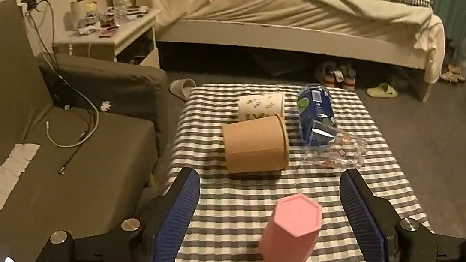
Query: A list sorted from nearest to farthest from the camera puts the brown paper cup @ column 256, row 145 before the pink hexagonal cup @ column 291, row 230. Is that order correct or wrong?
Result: wrong
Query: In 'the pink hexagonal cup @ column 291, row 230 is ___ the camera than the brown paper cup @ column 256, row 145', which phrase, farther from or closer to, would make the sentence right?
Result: closer to
